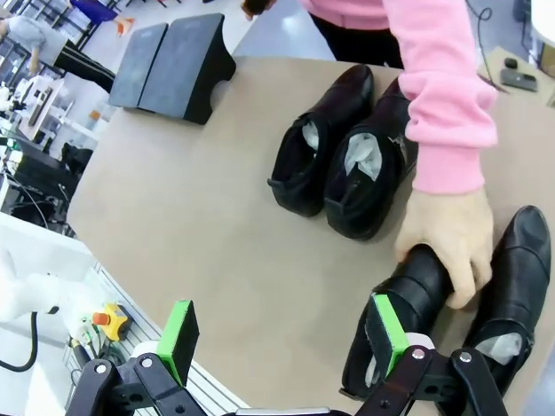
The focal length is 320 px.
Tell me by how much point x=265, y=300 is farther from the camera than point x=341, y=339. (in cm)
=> 7.3
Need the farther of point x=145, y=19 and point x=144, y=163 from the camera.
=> point x=145, y=19
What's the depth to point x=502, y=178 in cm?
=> 35.8
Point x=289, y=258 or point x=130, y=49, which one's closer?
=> point x=289, y=258
